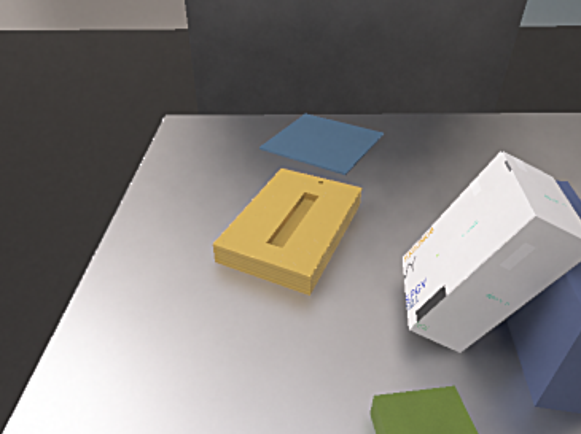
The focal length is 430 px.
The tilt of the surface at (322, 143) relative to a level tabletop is 0°.
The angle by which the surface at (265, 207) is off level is 0°.
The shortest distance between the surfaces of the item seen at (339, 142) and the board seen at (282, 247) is 4.4 cm.
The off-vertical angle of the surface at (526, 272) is 0°.
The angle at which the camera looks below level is 38°.
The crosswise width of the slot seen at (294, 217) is 1.4 cm.
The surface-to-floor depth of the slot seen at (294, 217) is 0.7 cm.
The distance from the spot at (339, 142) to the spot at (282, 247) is 20.2 cm.
